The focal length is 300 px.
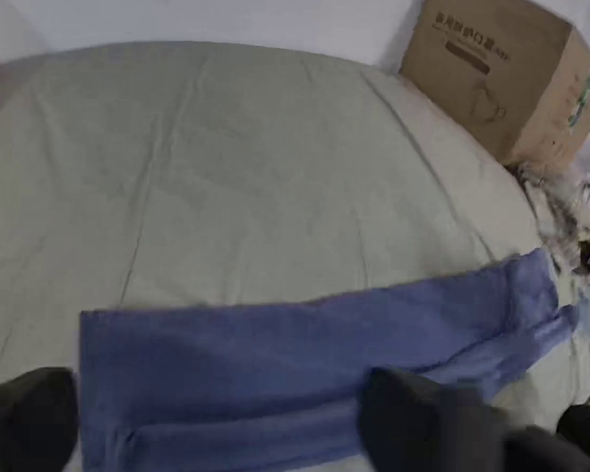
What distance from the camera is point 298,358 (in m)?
0.248

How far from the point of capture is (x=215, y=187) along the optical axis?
0.371 metres

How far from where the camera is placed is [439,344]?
30.1 cm

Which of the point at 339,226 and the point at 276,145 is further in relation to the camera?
the point at 276,145

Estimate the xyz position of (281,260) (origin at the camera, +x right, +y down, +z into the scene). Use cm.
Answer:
(-1.4, 2.6, 32.7)

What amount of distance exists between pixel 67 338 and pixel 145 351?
75mm

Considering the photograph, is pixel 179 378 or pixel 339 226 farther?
pixel 339 226

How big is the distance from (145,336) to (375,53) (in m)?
1.224

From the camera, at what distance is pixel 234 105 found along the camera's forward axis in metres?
0.533

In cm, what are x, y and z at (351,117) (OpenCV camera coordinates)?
(13.0, -25.2, 62.8)

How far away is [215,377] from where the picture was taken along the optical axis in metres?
0.217

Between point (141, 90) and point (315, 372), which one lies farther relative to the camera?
point (141, 90)

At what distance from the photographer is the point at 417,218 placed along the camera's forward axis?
449mm

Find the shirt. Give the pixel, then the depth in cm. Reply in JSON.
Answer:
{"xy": [288, 387], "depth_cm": 22.9}

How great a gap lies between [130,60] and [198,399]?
0.783m

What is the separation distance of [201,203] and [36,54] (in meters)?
0.896

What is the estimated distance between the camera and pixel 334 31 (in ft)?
3.046

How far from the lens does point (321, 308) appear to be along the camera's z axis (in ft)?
0.961
